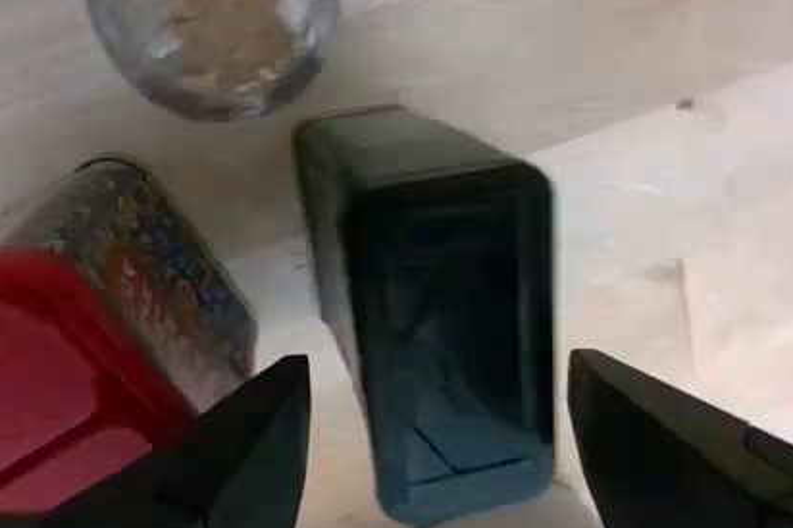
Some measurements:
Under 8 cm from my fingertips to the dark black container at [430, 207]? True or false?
true

